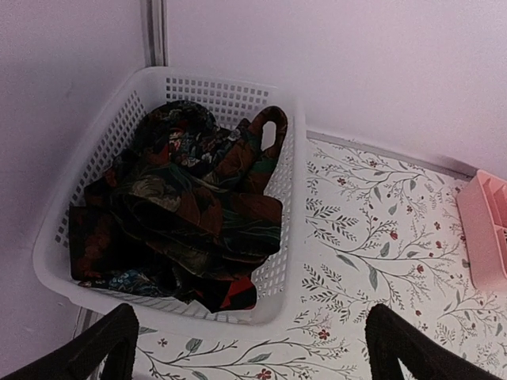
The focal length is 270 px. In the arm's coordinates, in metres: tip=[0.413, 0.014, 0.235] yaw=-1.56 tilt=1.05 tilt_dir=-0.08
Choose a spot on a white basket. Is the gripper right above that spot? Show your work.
White basket: at (233, 100)
Where the gripper would land: (227, 335)
Error right in the picture ≈ -0.005 m (measured in the arm's xy plane; from this camera angle, the point appears right of the landing spot)
Error up in the picture ≈ 0.330 m
Picture right, in the arm's axes = (cos(yaw), sin(yaw)) = (cos(-1.56), sin(-1.56)) = (0.011, -1.000)
Picture up, in the arm's axes = (-sin(yaw), cos(yaw)) = (1.000, 0.011)
Move = error right × picture right + error up × picture up = -0.005 × (0.011, -1.000) + 0.330 × (1.000, 0.011) = (0.330, 0.009) m
Goal = tip + move = (0.413, 0.014) + (0.330, 0.009) = (0.743, 0.023) m
Length of the move = √(0.330² + 0.009²) = 0.330 m
Lined up (within 0.02 m)? 0.330 ≥ 0.02, so no
